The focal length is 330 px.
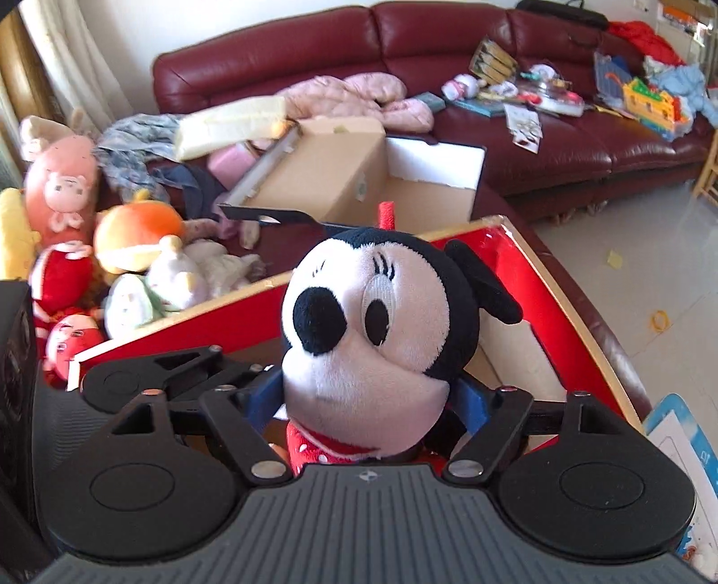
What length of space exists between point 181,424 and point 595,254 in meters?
1.50

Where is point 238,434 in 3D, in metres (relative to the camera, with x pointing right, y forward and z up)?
(-0.031, 0.070, -0.033)

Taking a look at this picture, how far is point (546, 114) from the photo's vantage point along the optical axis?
110.1 cm

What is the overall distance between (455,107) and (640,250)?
3.435 feet

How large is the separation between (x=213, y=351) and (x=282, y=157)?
648 mm

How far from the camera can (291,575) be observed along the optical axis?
0.119 ft

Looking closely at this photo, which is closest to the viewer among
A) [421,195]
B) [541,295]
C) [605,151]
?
[541,295]

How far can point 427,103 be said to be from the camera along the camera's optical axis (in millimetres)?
1135

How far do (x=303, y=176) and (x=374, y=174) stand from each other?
5.90 inches

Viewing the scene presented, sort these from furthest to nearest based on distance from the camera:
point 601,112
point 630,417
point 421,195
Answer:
1. point 601,112
2. point 421,195
3. point 630,417

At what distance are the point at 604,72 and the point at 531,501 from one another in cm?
216.8

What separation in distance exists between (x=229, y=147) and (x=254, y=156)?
0.240ft

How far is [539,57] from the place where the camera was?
123.8cm

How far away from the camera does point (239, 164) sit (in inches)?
31.65

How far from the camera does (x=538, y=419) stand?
8.0cm

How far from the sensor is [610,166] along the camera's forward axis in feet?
3.40

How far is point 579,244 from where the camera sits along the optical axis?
1218 mm

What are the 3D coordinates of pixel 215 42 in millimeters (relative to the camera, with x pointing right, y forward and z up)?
(-608, 960, 1000)

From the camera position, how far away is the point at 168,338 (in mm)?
281

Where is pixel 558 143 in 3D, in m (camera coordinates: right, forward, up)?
(0.690, 0.989, 0.540)

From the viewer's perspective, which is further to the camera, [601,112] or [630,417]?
[601,112]

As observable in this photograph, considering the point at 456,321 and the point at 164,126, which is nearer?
the point at 456,321

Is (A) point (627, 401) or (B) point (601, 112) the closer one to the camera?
(A) point (627, 401)
